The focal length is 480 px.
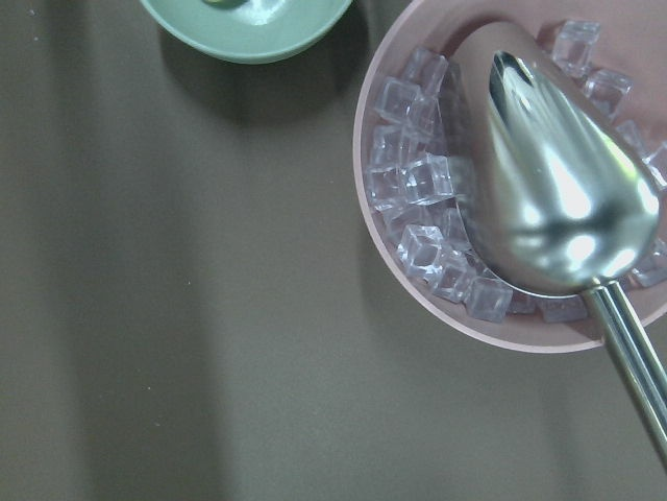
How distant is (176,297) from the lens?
32.0 cm

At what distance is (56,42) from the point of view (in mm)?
309

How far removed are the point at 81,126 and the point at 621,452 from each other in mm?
433

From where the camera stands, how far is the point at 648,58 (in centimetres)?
27.2

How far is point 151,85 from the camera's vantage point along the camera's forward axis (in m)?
0.314

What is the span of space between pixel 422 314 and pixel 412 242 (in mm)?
91

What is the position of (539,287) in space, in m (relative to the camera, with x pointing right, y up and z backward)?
(0.104, -0.020, -0.245)

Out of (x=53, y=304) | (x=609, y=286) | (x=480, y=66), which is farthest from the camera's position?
(x=53, y=304)

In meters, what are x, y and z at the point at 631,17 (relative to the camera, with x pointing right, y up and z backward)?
(0.162, 0.126, -0.261)

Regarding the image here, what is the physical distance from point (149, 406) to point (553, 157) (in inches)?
11.35

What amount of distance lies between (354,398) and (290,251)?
110 mm

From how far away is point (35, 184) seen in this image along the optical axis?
0.311m

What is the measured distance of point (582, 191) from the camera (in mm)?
228

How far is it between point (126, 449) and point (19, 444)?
0.070 meters

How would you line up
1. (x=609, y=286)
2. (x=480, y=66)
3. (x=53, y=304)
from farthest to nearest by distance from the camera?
(x=53, y=304) → (x=480, y=66) → (x=609, y=286)

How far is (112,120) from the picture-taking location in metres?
0.313

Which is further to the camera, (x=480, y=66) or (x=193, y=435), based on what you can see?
(x=193, y=435)

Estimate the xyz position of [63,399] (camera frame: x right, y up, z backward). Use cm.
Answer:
(-18.0, -9.9, -31.8)

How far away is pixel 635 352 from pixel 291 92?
24.6cm

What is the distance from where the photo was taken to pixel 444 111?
27.3cm

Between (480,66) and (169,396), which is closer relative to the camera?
(480,66)

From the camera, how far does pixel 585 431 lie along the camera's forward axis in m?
0.341

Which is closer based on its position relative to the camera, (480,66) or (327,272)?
(480,66)
